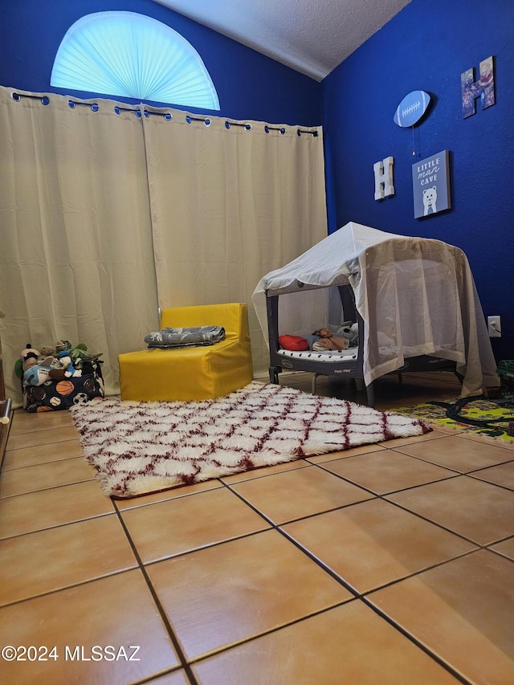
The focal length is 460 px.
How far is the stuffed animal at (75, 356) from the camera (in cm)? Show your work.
Edge pixels: (59, 341), (98, 361)
Actual size ≈ 30.4 cm
Apparent size = sqrt((98 - 59)^2 + (361 - 341)^2) = 44 px
Depth = focal length * actual size / apparent size = 460 * 30.4 / 44 = 317.8 cm
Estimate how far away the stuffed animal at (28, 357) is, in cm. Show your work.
Edge pixels: (28, 343), (28, 369)
Actual size ≈ 17.3 cm
Apparent size = 369 - 343 = 26 px
Depth = focal length * actual size / apparent size = 460 * 17.3 / 26 = 306.1 cm
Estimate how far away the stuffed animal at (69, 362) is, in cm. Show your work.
Edge pixels: (63, 350), (76, 377)
Actual size ≈ 20.1 cm
Apparent size = sqrt((76 - 63)^2 + (377 - 350)^2) = 30 px
Depth = focal length * actual size / apparent size = 460 * 20.1 / 30 = 308.2 cm
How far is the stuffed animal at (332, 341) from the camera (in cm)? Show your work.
Edge pixels: (312, 343), (348, 343)
Actual size ≈ 23.5 cm
Apparent size = 348 - 312 = 36 px
Depth = focal length * actual size / apparent size = 460 * 23.5 / 36 = 300.3 cm
